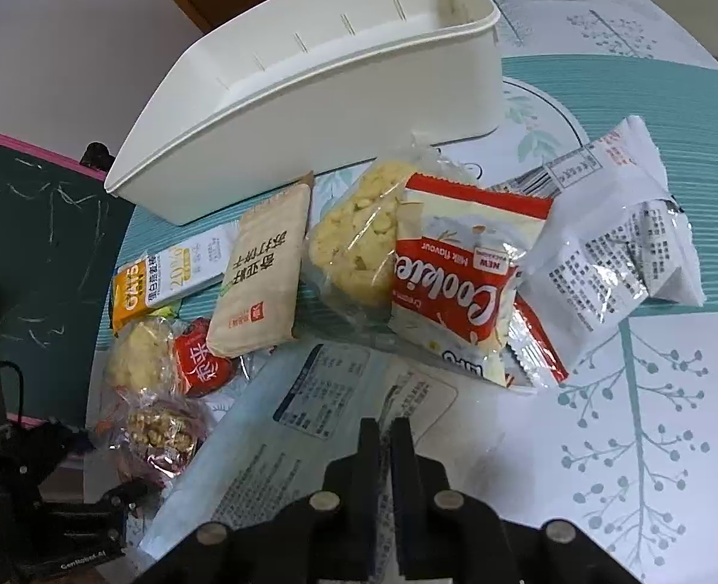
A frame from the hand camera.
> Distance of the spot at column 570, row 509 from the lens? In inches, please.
4.6 inches
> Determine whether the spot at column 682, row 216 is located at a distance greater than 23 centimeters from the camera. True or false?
false
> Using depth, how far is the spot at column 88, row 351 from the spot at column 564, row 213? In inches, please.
28.0 inches
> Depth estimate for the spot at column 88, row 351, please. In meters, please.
0.522 meters
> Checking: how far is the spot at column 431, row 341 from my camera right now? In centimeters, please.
15.6 centimeters
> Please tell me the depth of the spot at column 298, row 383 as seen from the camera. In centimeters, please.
16.2 centimeters
